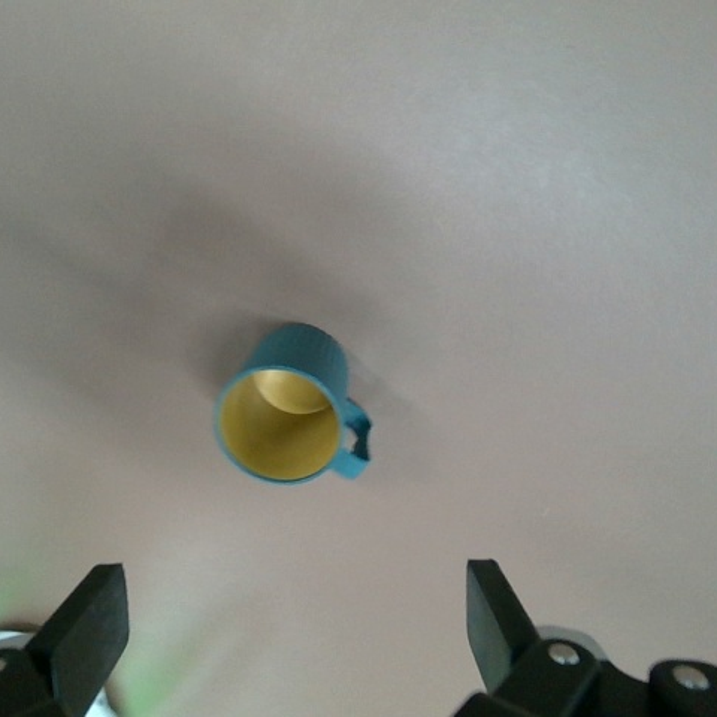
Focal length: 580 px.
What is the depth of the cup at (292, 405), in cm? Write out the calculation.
Real size ≈ 11.3 cm
Edges: (292, 324), (292, 481)
Size in the image = 481 - 324 = 157 px
Distance = focal length * real size / size in the image = 580 * 11.3 / 157 = 41.7 cm
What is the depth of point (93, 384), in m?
0.464
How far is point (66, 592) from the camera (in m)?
0.547
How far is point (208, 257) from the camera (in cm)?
41.9
